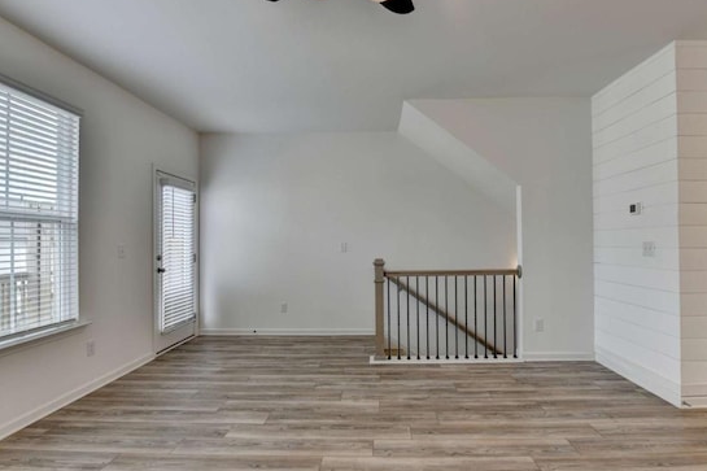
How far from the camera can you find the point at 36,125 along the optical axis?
2.74 metres

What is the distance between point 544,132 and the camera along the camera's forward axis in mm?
3738

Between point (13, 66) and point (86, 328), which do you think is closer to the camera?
point (13, 66)

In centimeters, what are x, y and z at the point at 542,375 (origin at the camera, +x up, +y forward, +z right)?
(-126, 333, 170)

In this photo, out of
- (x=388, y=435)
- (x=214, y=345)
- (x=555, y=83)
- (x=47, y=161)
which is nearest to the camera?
(x=388, y=435)

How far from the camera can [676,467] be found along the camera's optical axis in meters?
1.95

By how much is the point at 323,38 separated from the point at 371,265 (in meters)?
2.93

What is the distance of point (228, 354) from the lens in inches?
164

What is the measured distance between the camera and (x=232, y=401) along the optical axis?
9.70 feet

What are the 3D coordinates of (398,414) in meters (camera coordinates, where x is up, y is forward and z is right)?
(-1.26, 2.65, 0.32)

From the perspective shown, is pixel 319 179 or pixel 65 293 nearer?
pixel 65 293

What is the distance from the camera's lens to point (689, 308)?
2626 millimetres

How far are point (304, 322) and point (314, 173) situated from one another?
1.95 m

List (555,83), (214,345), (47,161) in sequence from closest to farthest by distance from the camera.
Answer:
1. (47,161)
2. (555,83)
3. (214,345)

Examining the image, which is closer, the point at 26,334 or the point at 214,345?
the point at 26,334

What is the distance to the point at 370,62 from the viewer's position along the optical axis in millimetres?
3011

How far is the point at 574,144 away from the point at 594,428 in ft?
8.60

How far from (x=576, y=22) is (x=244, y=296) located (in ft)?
14.6

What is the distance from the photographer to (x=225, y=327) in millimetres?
5044

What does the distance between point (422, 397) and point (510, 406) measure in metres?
0.64

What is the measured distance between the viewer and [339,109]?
4117 mm

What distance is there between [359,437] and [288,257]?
9.78 feet

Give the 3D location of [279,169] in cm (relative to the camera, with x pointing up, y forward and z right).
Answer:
(86, 506, -96)
